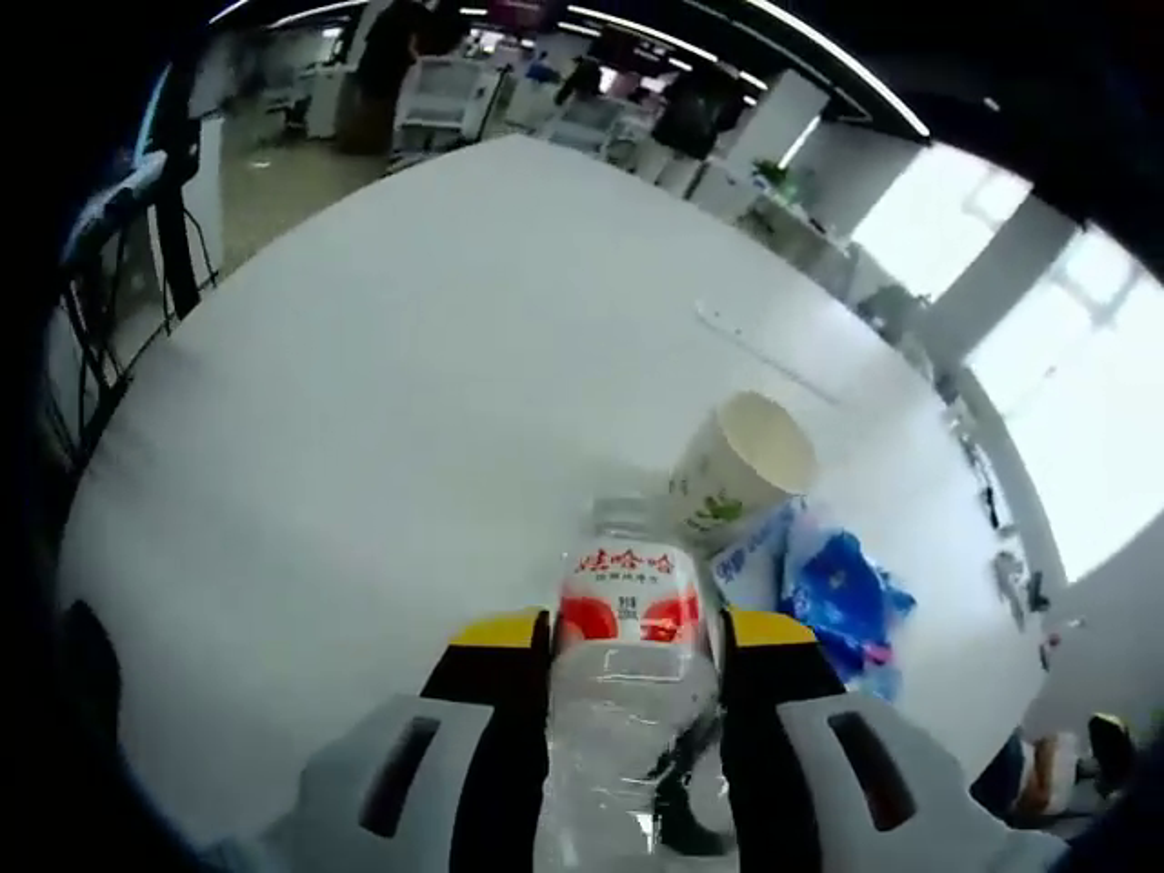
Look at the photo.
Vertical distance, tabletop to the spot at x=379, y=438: 0.0 cm
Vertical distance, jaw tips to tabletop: 6.9 cm
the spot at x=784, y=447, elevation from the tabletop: 7.1 cm
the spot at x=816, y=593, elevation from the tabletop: 2.1 cm
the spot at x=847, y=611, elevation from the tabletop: 2.2 cm
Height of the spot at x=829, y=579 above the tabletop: 2.5 cm
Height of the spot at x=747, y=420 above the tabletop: 7.2 cm
